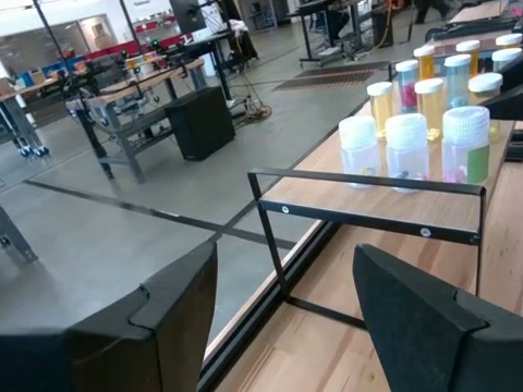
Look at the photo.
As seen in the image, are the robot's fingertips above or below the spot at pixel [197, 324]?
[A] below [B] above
[B]
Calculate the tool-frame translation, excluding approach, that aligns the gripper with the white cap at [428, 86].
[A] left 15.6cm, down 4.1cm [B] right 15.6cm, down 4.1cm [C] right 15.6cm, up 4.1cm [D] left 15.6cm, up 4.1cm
[C]
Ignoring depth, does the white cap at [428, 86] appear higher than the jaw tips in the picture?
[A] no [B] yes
[B]
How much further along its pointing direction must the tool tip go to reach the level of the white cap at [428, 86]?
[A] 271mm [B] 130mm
[A]
